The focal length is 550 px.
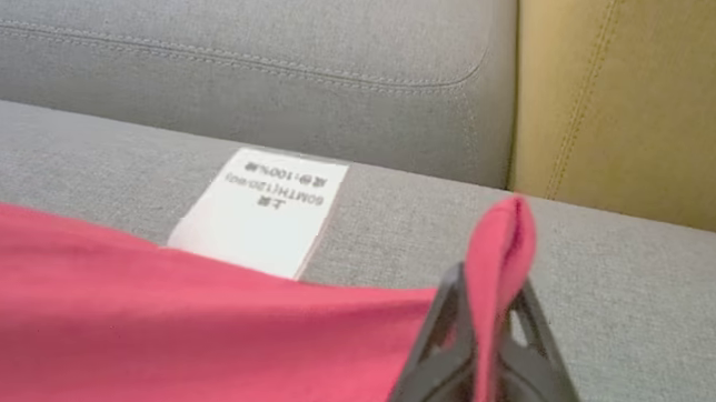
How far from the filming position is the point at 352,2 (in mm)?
461

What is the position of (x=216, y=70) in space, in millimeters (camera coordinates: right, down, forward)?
(-100, -95, 438)

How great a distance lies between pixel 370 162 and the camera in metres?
0.44

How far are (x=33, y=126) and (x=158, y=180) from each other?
85 millimetres

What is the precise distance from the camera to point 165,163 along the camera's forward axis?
28.6 centimetres

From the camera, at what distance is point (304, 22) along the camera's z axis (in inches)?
17.48

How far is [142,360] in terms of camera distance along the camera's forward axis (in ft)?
0.55

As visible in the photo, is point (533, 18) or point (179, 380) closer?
point (179, 380)

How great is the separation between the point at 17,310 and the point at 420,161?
1.009 feet

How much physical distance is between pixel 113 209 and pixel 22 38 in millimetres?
281

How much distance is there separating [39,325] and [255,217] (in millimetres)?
95

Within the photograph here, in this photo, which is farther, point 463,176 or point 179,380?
point 463,176

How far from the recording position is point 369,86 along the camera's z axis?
16.76 inches

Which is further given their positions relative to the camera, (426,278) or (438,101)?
(438,101)

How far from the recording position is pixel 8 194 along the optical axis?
26.1cm

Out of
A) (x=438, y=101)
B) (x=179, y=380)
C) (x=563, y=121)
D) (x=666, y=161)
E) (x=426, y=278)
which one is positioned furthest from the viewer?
(x=438, y=101)

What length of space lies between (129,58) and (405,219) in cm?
28.8

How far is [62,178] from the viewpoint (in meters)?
0.27

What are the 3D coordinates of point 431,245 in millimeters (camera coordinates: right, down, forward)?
(32, 20, 240)

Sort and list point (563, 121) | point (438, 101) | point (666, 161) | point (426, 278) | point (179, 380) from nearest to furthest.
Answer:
point (179, 380) < point (426, 278) < point (666, 161) < point (563, 121) < point (438, 101)

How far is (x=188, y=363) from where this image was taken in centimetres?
16.6

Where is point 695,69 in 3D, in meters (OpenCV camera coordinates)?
(0.196, -0.079, 0.293)

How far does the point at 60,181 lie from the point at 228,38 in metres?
0.21
